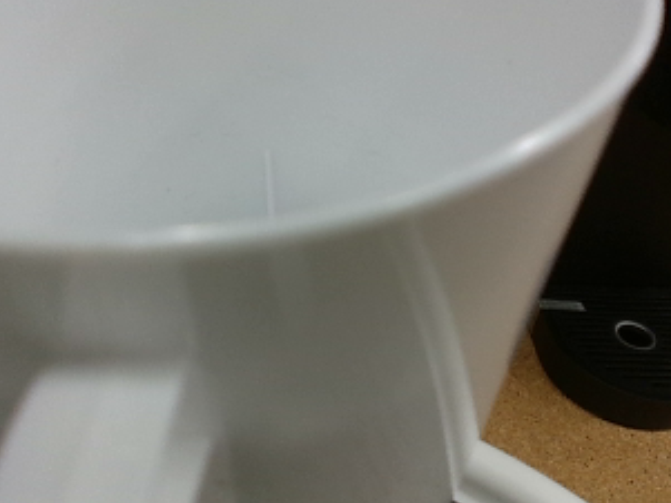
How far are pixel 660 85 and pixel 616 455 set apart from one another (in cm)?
22.2

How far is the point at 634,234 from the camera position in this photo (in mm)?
472

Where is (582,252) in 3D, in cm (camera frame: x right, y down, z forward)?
(17.4, 0.1, 48.1)

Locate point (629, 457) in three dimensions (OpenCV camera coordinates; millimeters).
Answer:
(179, 126, 417)

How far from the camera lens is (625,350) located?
45.0 centimetres

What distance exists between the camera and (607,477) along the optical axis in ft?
1.325

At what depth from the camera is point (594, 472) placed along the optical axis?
1.330 feet

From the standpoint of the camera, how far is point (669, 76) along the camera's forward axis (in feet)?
1.087

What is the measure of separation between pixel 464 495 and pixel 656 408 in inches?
11.55

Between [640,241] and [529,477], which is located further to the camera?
[640,241]

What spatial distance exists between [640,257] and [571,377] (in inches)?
4.30

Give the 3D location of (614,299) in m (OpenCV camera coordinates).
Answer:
(0.200, 0.034, 0.491)

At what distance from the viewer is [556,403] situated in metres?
0.446

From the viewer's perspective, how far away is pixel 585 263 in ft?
1.599

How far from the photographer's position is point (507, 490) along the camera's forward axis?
0.177 m

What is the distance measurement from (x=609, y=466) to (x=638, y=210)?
0.169 metres

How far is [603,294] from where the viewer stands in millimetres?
493

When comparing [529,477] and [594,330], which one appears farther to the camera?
[594,330]

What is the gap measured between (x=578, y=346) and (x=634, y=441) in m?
0.066

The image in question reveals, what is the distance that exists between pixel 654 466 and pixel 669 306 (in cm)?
12.8
